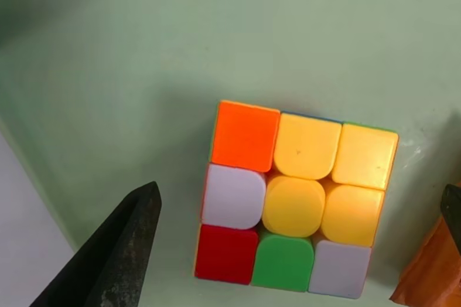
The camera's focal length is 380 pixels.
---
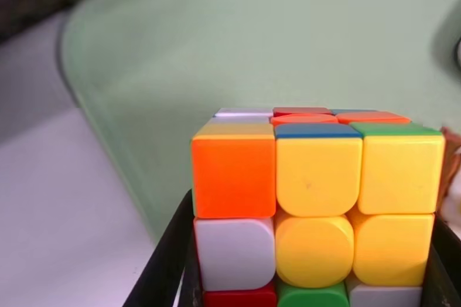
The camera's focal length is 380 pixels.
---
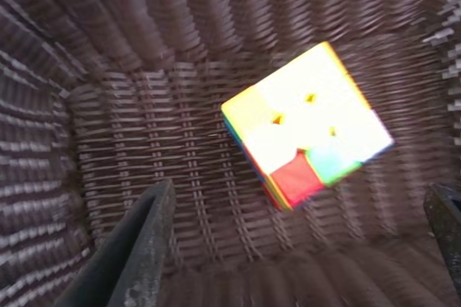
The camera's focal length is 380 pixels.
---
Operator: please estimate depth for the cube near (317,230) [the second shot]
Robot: Around 0.099 m.
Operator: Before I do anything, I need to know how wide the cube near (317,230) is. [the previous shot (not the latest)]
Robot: Around 0.021 m.
